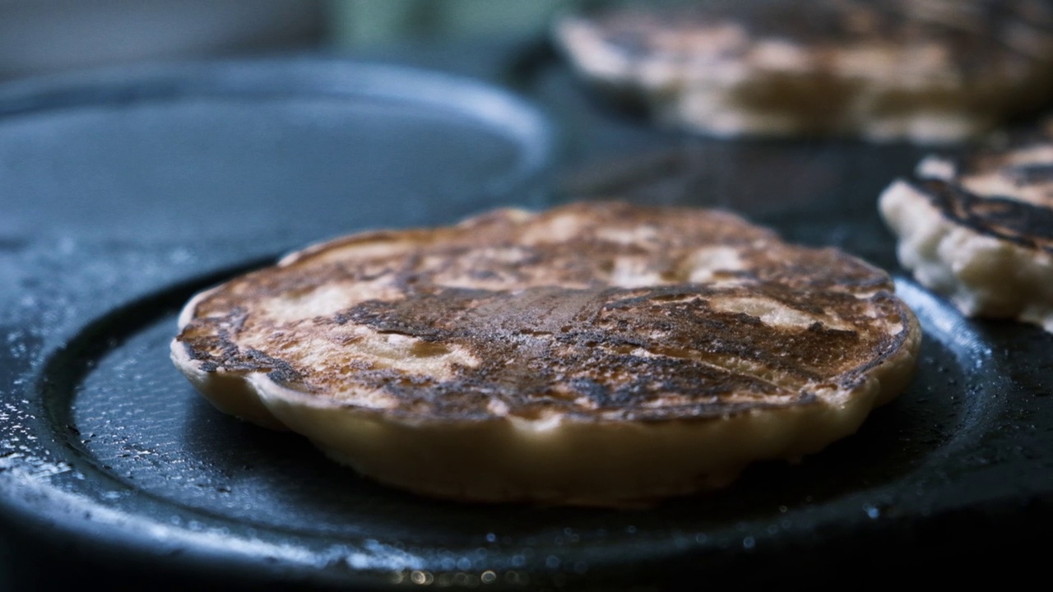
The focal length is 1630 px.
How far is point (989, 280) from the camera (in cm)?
25.0
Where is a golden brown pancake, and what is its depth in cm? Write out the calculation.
Position in the image: (556, 349)
Opposite edges: (177, 355), (914, 349)
Apparent span = sqrt((914 - 177)^2 + (355 - 349)^2) = 737 px
Physical span: about 9.8 cm
Distance from the camera = focal length * physical span / apparent span = 1630 * 9.8 / 737 = 21.7 cm
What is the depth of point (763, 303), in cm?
22.6
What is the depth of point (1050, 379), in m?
0.232
